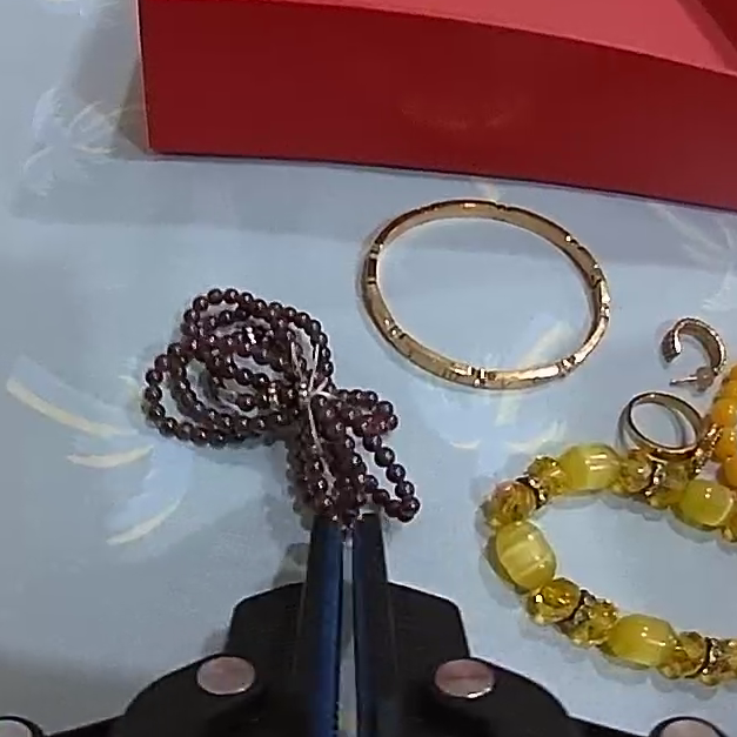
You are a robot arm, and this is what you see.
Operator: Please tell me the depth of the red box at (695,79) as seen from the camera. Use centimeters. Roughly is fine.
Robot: 16 cm.
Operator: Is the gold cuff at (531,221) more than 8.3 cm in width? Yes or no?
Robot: No.
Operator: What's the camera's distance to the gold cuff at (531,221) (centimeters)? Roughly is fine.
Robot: 18 cm.
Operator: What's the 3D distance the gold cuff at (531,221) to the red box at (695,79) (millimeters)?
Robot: 58 mm.
